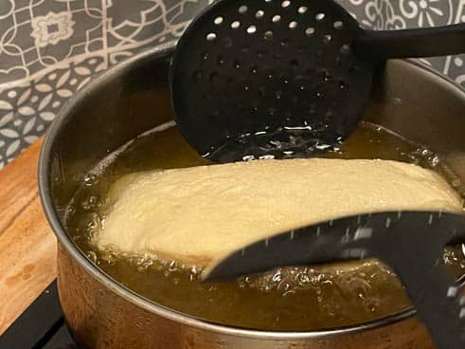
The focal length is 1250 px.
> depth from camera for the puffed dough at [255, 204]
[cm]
Somewhere near 54.5 centimetres.
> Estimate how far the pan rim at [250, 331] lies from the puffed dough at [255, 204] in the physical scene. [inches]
approx 4.0 inches
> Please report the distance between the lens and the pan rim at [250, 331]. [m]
Close to 0.453 metres.
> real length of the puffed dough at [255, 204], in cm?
It's 15.2 centimetres long.
